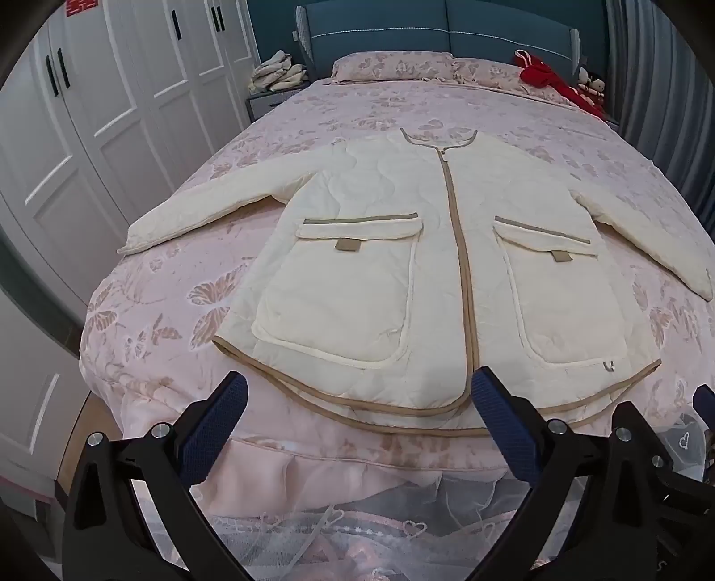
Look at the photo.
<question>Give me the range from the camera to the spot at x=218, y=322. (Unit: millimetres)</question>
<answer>Estimated at 298 millimetres.</answer>
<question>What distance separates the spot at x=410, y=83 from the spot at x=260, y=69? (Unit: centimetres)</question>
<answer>Around 109.0 centimetres, point to point.</answer>
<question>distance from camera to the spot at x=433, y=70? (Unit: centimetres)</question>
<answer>I'd say 105.6 centimetres.</answer>
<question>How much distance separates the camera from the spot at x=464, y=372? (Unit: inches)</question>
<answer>8.5 inches, roughly.</answer>
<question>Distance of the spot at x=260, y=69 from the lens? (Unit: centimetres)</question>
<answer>135.5 centimetres from the camera.</answer>
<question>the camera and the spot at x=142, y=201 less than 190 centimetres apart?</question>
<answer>yes</answer>
